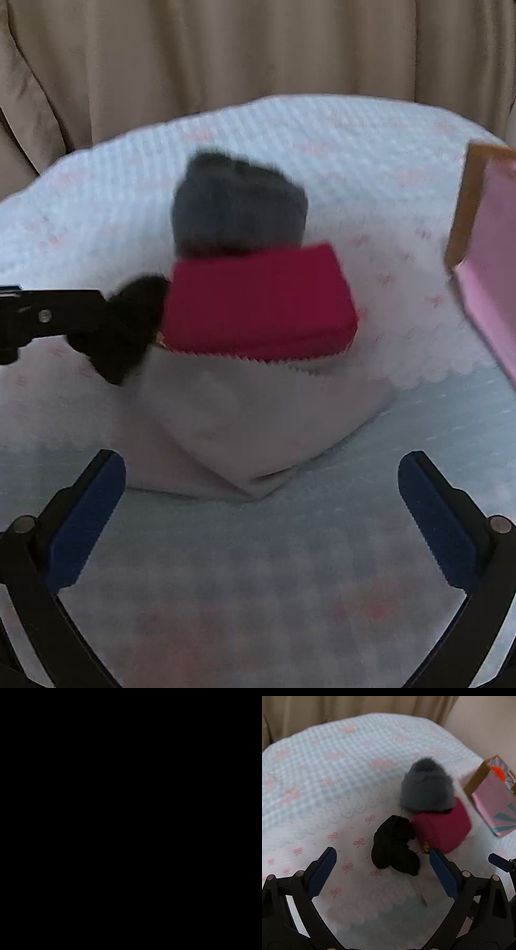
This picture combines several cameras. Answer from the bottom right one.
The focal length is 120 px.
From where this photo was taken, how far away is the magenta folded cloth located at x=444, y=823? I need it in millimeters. approx. 146mm
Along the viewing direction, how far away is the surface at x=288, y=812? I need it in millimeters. approx. 150mm
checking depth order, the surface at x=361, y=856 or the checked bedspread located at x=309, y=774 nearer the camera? the surface at x=361, y=856
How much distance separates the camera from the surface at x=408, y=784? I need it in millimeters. approx. 151mm
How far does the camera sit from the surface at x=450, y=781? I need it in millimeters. approx. 141mm
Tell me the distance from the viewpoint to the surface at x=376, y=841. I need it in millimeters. approx. 147mm
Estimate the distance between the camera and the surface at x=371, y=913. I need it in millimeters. approx. 120mm
